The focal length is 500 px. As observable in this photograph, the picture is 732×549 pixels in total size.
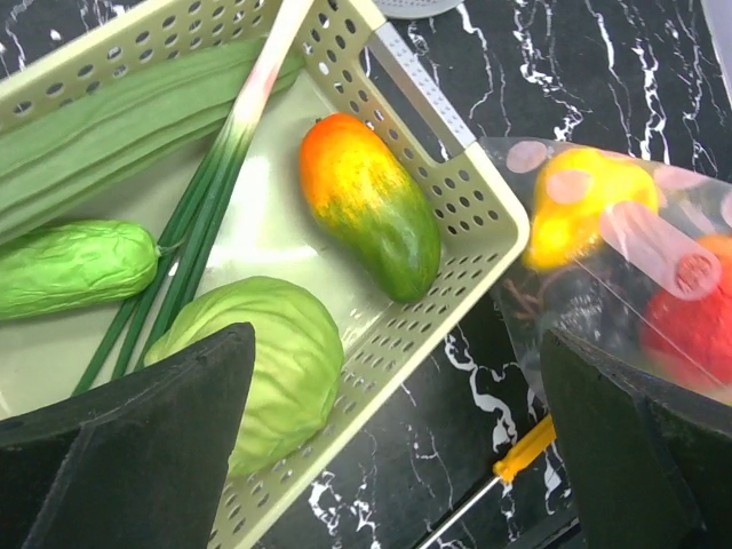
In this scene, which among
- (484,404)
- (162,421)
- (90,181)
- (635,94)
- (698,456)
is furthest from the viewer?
(635,94)

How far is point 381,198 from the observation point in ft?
0.93

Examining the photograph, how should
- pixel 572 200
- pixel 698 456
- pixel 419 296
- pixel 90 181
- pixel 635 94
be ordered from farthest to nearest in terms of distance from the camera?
pixel 635 94 → pixel 419 296 → pixel 572 200 → pixel 90 181 → pixel 698 456

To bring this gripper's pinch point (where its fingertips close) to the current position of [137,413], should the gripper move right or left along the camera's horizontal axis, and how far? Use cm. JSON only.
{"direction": "left", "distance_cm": 4.8}

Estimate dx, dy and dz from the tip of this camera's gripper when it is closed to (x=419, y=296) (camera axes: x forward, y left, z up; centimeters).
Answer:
(15.0, -2.4, 0.6)

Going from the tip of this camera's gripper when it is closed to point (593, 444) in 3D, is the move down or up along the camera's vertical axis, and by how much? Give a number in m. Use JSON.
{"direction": "down", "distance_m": 0.018}

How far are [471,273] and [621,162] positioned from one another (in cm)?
10.5

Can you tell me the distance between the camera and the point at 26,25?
0.28 meters

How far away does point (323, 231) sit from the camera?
323 millimetres

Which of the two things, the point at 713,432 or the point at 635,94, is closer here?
the point at 713,432

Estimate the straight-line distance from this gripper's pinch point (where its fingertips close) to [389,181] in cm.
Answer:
15.5

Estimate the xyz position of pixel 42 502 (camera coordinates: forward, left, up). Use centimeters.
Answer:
(6.5, 4.1, -2.9)

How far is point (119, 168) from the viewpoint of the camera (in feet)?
0.77

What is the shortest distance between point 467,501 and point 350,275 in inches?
7.28

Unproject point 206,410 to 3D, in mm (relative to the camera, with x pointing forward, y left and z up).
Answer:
(115, 36, -31)

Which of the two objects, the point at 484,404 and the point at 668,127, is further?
the point at 668,127

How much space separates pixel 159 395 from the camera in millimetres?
94

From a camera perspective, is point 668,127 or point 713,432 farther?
point 668,127

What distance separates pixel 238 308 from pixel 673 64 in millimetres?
473

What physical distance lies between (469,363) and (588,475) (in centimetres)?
25.5

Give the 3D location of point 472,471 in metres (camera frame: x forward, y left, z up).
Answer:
(0.354, -0.078, -0.144)

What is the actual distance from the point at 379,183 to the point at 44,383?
0.21m

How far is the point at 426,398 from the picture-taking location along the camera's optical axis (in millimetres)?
346

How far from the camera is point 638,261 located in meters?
0.24

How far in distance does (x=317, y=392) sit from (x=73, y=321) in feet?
0.48

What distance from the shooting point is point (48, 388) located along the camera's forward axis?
0.887 ft

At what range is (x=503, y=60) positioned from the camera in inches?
15.23
